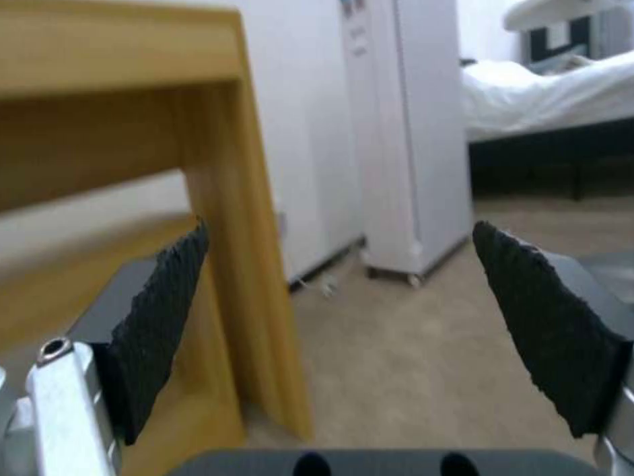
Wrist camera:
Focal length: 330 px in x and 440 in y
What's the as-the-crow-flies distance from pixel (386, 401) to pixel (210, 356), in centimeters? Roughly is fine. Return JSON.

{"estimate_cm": 46}

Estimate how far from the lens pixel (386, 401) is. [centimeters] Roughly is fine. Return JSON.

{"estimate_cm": 85}

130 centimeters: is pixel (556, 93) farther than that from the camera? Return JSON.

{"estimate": true}

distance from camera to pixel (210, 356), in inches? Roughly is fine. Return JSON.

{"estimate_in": 33}

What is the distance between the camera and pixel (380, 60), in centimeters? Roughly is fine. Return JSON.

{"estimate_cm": 119}

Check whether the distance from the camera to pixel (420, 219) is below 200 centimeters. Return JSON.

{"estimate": true}

